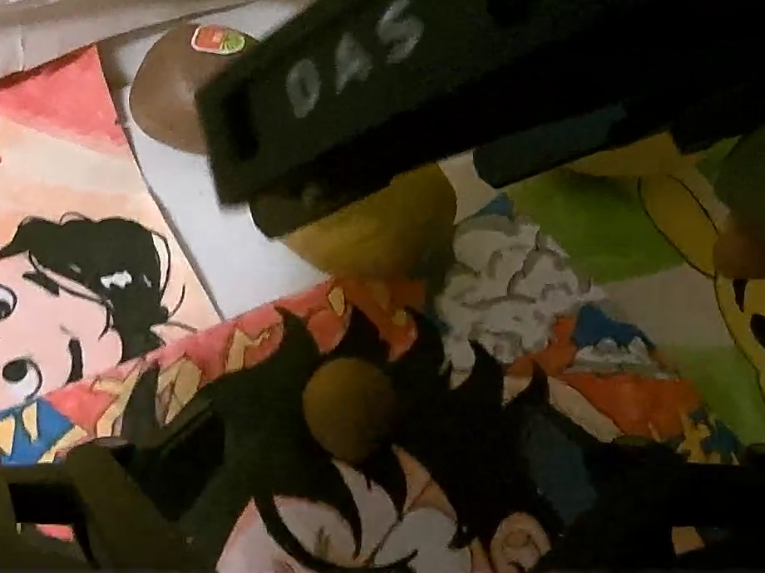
<question>Would a leftward swipe starting at the yellow-green fruit at column 376, row 226, as seen by the camera, head toward the kiwi? Format: JSON</question>
<answer>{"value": "yes"}</answer>
<question>If fog creeps into the image from the top edge, which of the kiwi or the yellow-green fruit at column 376, row 226 is swallowed first? Format: JSON</question>
<answer>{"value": "the kiwi"}</answer>
<question>To nest the small round brownish fruit at column 351, row 405 onto the kiwi, which horizontal direction must the small round brownish fruit at column 351, row 405 move as the camera sees it: left or right? Format: JSON</question>
<answer>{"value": "left"}</answer>
